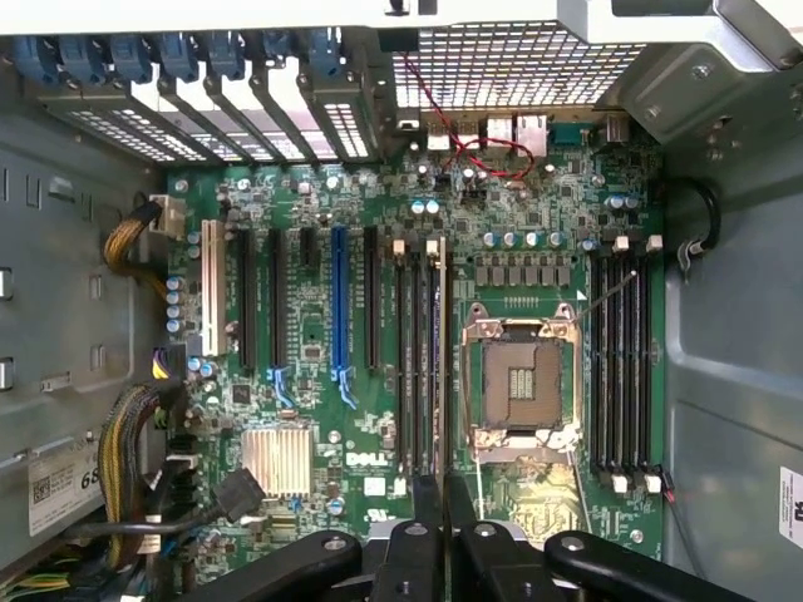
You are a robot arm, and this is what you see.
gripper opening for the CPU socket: 0.077 metres
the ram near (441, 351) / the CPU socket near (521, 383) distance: 0.055 metres
